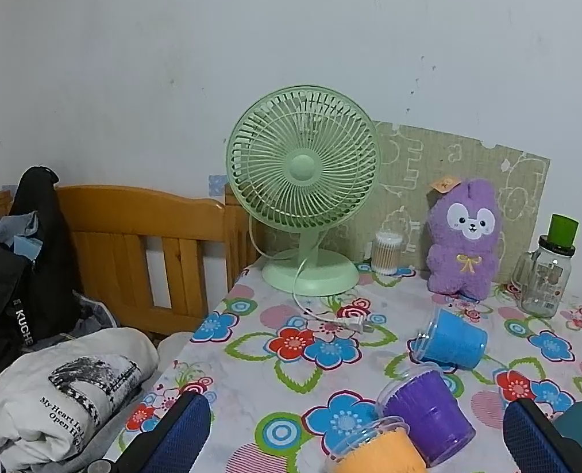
Of the purple cup at pixel column 429, row 418 and the flowered tablecloth at pixel column 248, row 369, the one in front from the camera's view is the purple cup.
From the camera's viewpoint, the closer of the purple plush toy at pixel column 463, row 237 and the blue cup at pixel column 452, row 338 is the blue cup.
The camera sees the green lid at pixel column 563, row 231 at a depth of 18.5 inches.
The depth of the point at column 330, row 23 is 23.3 inches.
Looking through the camera, the green desk fan at pixel column 303, row 180 is about 18.6 inches away.
In the real scene, the flowered tablecloth at pixel column 248, row 369 and the point at column 466, row 254 are separated by 16.2 inches, point to point.
